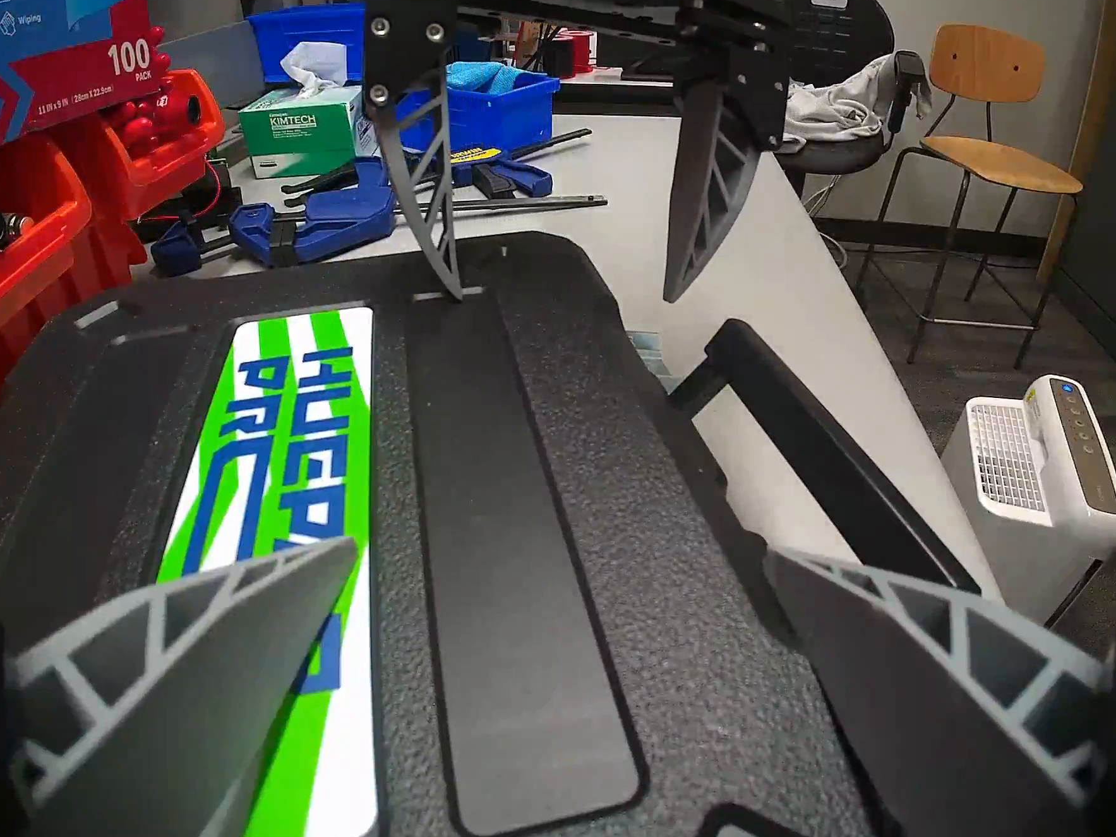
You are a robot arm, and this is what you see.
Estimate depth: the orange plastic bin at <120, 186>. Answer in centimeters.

About 32.2 cm.

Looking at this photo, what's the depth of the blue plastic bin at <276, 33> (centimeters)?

About 64.9 cm.

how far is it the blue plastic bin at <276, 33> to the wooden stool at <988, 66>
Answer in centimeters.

About 209.7 cm.

